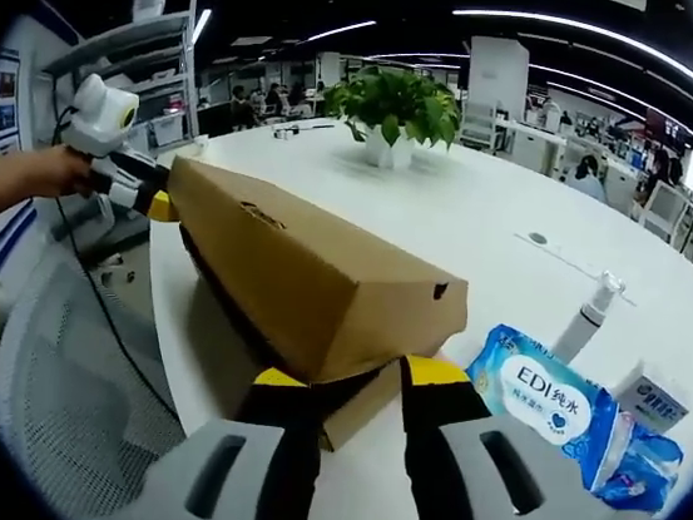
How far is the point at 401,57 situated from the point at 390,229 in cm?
683.7

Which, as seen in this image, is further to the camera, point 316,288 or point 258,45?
point 258,45

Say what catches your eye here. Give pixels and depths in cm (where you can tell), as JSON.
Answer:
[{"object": "blue wipes pack", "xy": [548, 405], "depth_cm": 14.5}, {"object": "small carton", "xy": [656, 400]}, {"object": "spray bottle", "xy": [587, 317]}]

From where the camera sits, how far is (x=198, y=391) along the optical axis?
0.677ft

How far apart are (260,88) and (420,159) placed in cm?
652.9

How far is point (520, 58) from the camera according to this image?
3.27 m

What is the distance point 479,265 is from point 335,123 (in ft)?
4.55

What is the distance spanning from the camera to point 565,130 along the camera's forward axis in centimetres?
319.2

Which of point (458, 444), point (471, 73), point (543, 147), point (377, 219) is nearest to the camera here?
point (458, 444)

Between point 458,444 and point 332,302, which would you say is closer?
point 458,444

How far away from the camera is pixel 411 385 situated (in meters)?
0.09

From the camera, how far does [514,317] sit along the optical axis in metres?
0.27

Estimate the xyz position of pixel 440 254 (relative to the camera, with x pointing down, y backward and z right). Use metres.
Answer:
(-0.007, -0.380, 0.141)

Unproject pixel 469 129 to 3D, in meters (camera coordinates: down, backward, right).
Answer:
(-1.612, -2.741, 1.520)

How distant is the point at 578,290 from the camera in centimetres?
29.4

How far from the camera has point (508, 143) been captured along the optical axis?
270.3 cm

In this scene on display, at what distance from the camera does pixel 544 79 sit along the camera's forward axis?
3701 mm

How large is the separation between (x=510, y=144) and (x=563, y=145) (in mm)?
848
